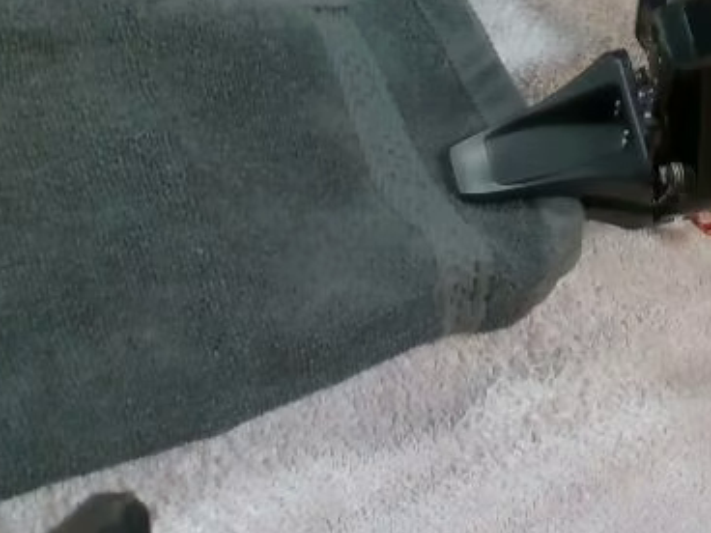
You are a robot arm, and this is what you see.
1. Which is closer to the camera if you compare the spot at pixel (157, 358) and the spot at pixel (472, 250)?
The spot at pixel (157, 358) is the nearer one.
2. For this image, determine the depth of the spot at pixel (360, 352).
Around 370 mm.
3. Depth order question: does the spot at pixel (429, 39) come after the spot at pixel (213, 159) going away from the camera? Return a boolean.
true
4. Let me know the depth of the spot at pixel (511, 512).
Its depth is about 398 mm.
